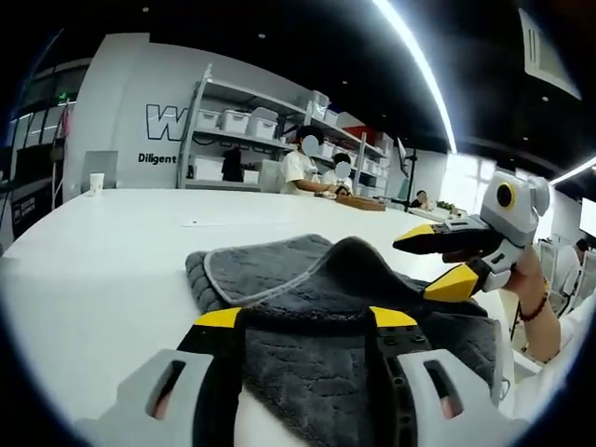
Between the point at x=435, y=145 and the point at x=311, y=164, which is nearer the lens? The point at x=311, y=164.
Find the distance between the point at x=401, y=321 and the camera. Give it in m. 0.08 meters.
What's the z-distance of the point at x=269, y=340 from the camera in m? 0.13 meters.
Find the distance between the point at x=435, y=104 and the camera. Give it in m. 2.53 meters.
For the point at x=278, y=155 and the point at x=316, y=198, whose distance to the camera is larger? The point at x=278, y=155.
